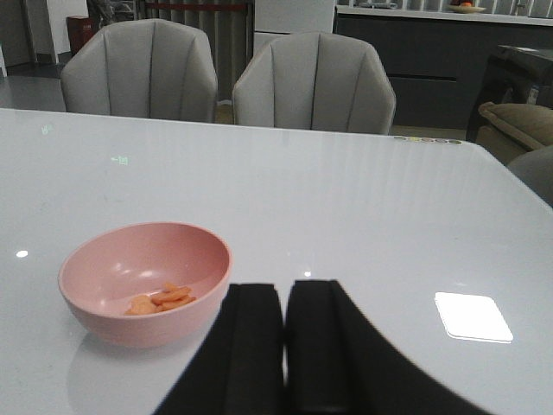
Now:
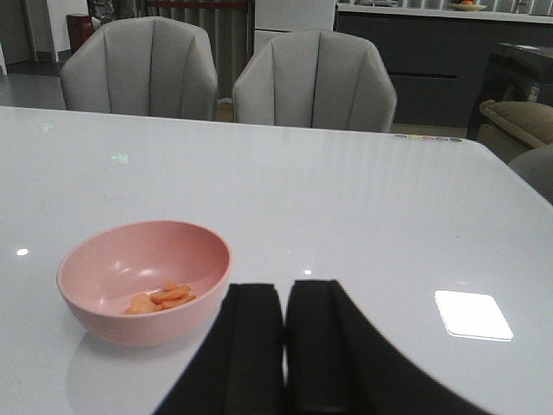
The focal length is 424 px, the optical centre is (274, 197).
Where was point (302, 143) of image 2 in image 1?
[302, 145]
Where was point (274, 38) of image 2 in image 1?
[273, 40]
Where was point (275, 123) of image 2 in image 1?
[274, 125]
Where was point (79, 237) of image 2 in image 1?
[80, 238]
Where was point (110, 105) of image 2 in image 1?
[110, 108]
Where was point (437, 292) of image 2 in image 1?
[437, 294]
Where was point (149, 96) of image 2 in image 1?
[148, 98]
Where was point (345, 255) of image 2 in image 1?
[344, 257]
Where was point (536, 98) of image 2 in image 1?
[535, 101]
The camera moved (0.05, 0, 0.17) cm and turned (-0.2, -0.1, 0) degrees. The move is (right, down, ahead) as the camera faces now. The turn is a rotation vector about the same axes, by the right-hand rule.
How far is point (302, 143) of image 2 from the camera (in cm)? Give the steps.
Same point in image 1: (302, 145)
Lens distortion: small
With the camera's turn undone = (302, 145) rotated by (0.2, 0.1, 0) degrees = (303, 143)
Parallax in x = 303 - 302 = 1 px, too small to triangulate
Estimated depth: about 81.0 cm
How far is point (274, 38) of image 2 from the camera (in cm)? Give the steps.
Same point in image 1: (273, 40)
Lens distortion: small
With the camera's turn undone = (273, 40) rotated by (0.2, 0.1, 0) degrees = (274, 38)
Parallax in x = 274 - 274 = 0 px, too small to triangulate
Estimated depth: about 129.8 cm
